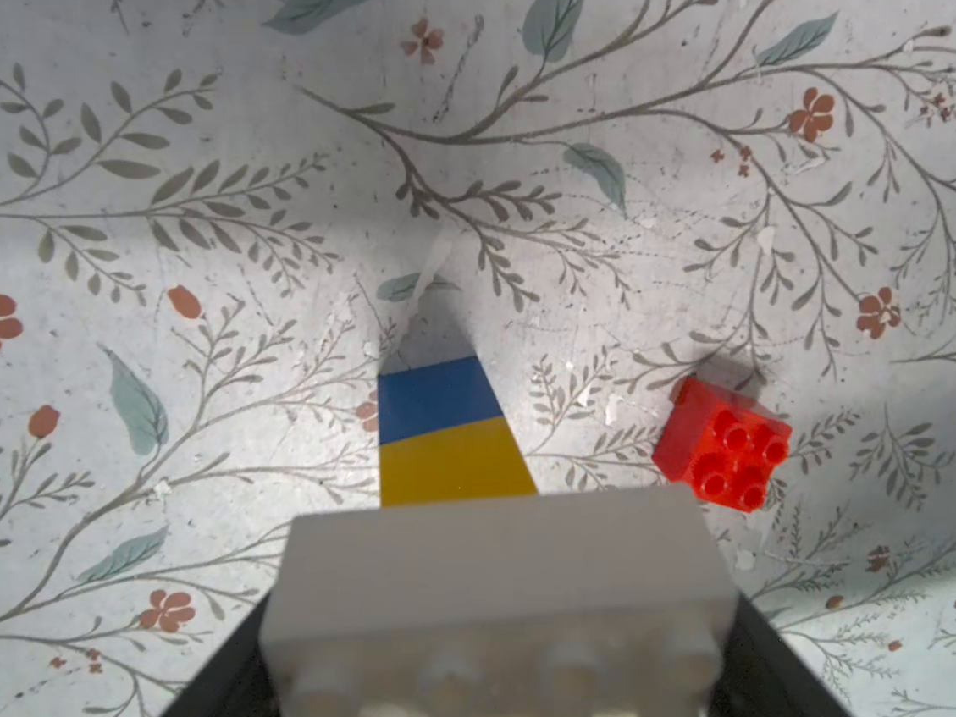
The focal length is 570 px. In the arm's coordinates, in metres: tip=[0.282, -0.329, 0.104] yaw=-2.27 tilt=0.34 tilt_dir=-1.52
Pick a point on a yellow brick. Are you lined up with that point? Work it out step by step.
Yellow brick: pixel (451, 464)
Where the gripper would land: (498, 605)
Error right in the picture ≈ -0.001 m
Error up in the picture ≈ 0.003 m
Picture right, in the arm's axes = (cos(yaw), sin(yaw)) = (cos(-2.27), sin(-2.27)) = (-0.644, -0.765)
Picture up, in the arm's axes = (-sin(yaw), cos(yaw)) = (0.765, -0.644)
Move = error right · picture right + error up · picture up = -0.001 · (-0.644, -0.765) + 0.003 · (0.765, -0.644) = (0.003, -0.001) m
Target = tip + move = (0.282, -0.329) + (0.003, -0.001) = (0.285, -0.330) m
Distance to move = √(0.003² + (-0.001)²) = 0.003 m
Lined up (within 0.02 m)? 0.003 < 0.02, so yes
